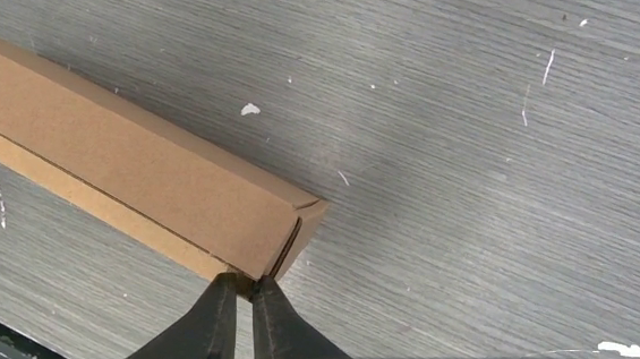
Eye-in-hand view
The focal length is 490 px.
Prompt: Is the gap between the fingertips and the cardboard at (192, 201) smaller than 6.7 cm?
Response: yep

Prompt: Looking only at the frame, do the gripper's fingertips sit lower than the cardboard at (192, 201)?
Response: yep

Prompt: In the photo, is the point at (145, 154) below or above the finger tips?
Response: above

